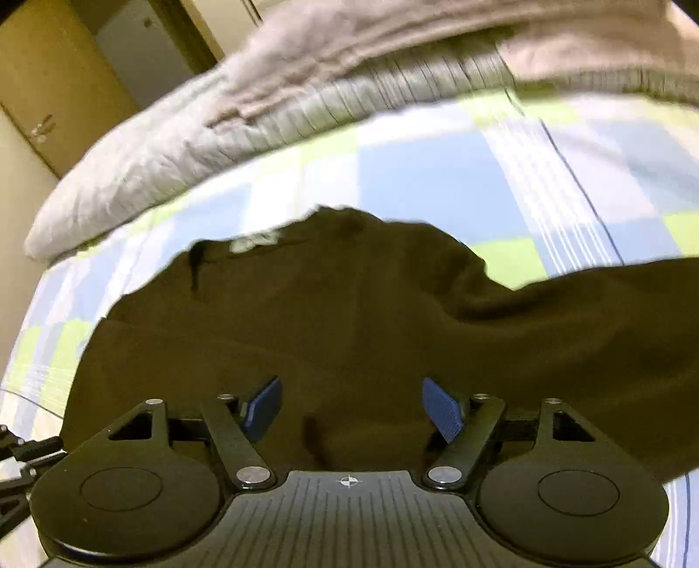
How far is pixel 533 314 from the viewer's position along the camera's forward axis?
0.612 ft

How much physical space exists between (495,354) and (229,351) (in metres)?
0.198

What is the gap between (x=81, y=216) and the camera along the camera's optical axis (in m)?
0.488

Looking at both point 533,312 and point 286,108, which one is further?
point 286,108

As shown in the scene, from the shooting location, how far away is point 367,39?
325 millimetres

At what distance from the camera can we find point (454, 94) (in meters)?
0.334

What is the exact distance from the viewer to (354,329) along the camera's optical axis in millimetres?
219

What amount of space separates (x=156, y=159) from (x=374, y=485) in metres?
0.575

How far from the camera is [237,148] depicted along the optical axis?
1.366ft

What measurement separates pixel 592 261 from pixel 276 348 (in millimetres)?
256

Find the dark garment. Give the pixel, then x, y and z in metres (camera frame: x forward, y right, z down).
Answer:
(350, 315), at (0.228, 0.005, 0.009)

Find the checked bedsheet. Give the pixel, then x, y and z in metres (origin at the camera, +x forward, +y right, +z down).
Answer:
(420, 175), at (0.305, 0.078, -0.129)

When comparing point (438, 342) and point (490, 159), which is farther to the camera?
point (490, 159)

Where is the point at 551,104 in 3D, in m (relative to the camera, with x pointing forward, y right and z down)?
(0.282, 0.257, -0.245)

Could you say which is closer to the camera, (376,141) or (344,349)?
(344,349)

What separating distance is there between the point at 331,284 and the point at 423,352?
92 mm

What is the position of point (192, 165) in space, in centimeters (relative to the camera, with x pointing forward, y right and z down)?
(43.7, -23.7, -21.5)

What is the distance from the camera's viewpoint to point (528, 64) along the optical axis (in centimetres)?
26.7

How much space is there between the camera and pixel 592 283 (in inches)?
7.08
